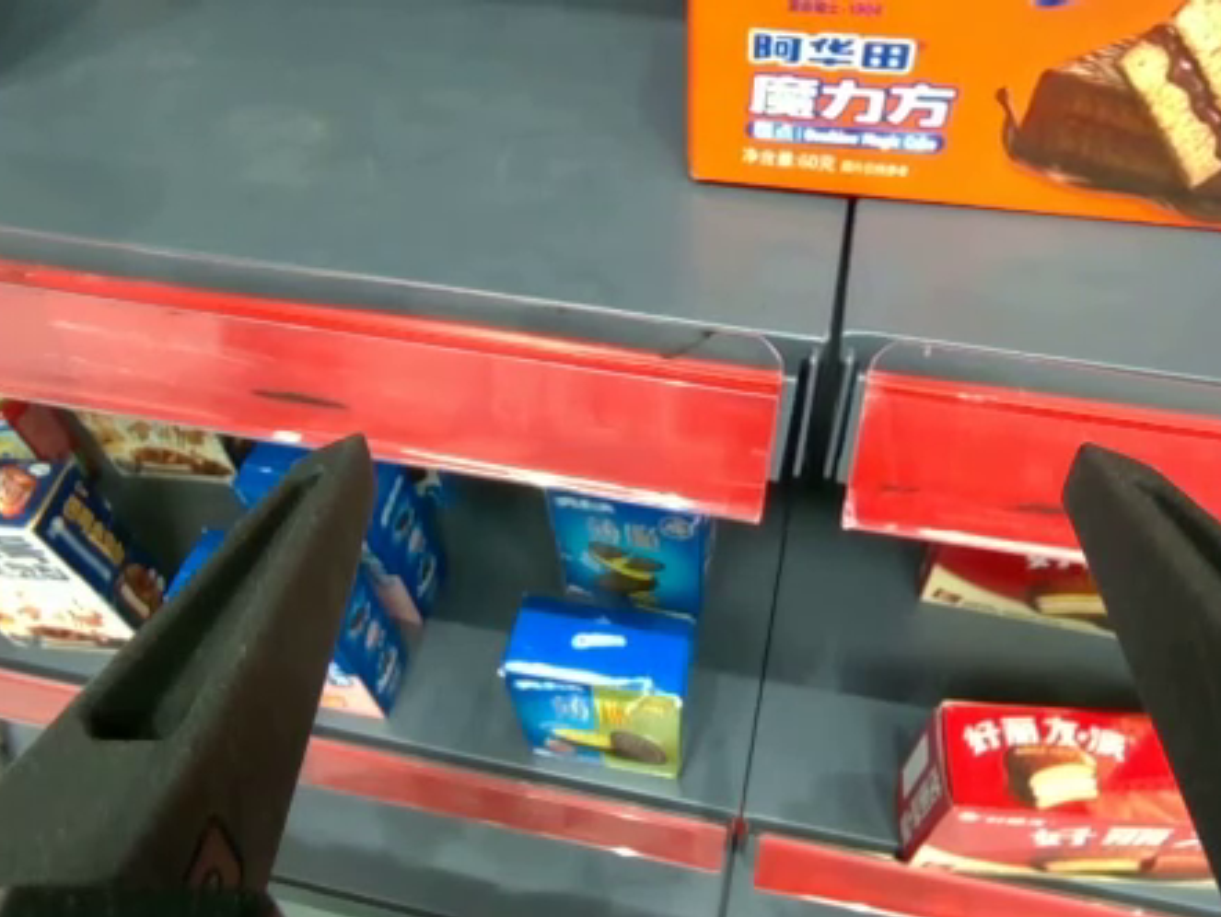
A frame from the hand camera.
Point to a small red box.

column 1040, row 788

Locate a red strip with one point.

column 335, row 360

Where in the image can you see a blue box?

column 598, row 678

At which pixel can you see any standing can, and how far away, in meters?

This photo doesn't show any standing can.

